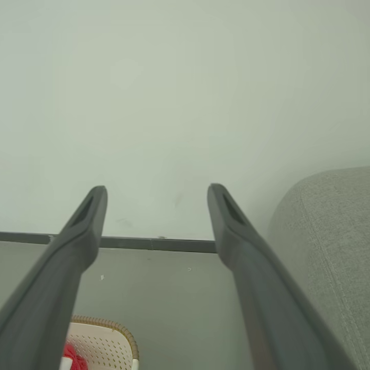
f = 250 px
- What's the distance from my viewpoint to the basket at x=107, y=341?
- 46.1 centimeters
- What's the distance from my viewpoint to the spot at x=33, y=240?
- 82.7 centimeters
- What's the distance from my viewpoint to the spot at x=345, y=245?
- 30.6 centimeters
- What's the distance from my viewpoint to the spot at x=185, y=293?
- 64.7 centimeters
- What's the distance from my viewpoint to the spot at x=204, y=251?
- 74.4 centimeters
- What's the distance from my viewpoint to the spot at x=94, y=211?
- 9.2 centimeters
